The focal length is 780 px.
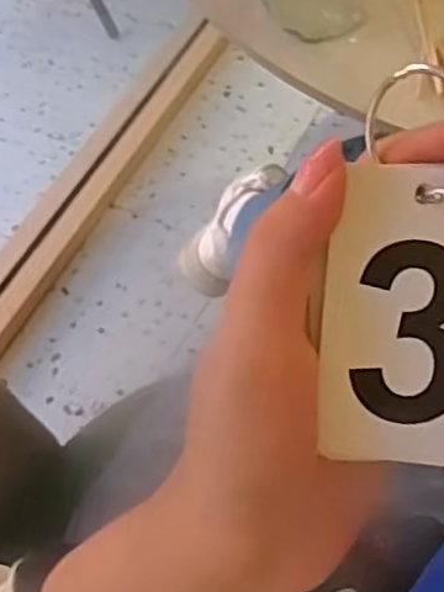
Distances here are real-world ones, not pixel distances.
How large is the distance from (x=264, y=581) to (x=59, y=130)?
1364mm

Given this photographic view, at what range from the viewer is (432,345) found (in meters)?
0.20

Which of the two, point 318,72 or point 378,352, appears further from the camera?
point 318,72

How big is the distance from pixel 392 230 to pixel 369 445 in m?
0.06

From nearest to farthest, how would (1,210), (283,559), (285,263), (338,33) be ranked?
(285,263)
(283,559)
(338,33)
(1,210)

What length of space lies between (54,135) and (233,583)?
53.30 inches

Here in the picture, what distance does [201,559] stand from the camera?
0.20 metres

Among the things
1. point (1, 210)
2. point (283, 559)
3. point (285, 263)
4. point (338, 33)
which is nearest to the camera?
point (285, 263)

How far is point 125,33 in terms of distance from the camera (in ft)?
5.33

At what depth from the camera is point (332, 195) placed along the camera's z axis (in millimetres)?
185

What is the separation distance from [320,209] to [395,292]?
0.103 feet

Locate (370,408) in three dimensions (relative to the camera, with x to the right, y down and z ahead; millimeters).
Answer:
(38, 29, 202)

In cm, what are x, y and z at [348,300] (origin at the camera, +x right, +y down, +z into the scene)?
(3.2, 0.1, 19.8)

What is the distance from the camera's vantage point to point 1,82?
1570 mm

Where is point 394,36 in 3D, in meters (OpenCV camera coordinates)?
(0.118, -0.178, 0.521)

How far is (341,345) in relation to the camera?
20.0 centimetres

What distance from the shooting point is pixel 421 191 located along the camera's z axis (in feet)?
0.63

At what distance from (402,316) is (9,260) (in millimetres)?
1124

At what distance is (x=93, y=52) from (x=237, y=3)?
113.5 cm

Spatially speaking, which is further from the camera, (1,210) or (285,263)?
(1,210)

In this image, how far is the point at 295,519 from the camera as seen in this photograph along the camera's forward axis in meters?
0.21

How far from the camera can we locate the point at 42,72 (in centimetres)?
157.8

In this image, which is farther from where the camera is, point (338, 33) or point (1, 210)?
point (1, 210)
